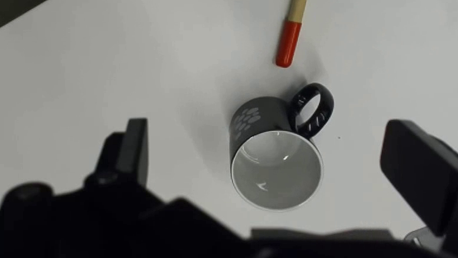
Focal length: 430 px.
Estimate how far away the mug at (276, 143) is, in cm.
47.7
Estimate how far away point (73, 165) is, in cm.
55.3
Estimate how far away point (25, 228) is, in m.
0.096
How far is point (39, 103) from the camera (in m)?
0.535
